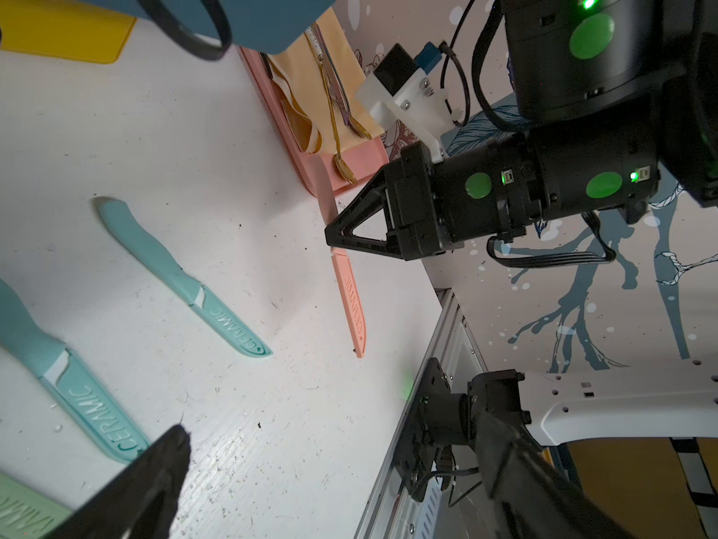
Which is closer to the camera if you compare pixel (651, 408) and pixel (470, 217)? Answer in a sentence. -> Pretty sure it's pixel (470, 217).
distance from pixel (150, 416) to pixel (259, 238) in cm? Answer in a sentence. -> It's about 16.9 cm.
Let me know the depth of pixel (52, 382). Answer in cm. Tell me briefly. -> Depth: 15.6 cm.
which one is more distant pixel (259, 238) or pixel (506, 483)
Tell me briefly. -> pixel (259, 238)
